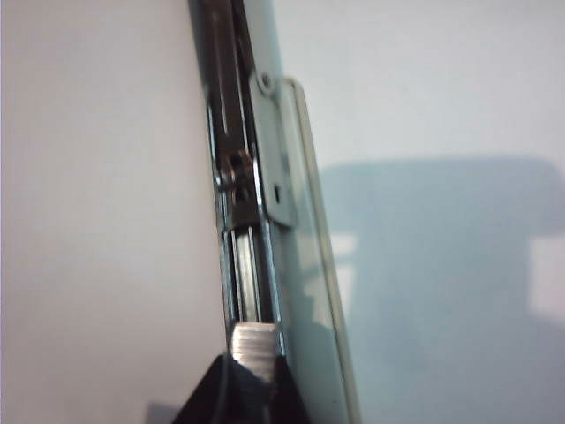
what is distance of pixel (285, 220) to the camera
128 millimeters
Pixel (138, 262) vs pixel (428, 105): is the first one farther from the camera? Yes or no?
yes
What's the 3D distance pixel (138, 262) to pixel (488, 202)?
129 millimeters
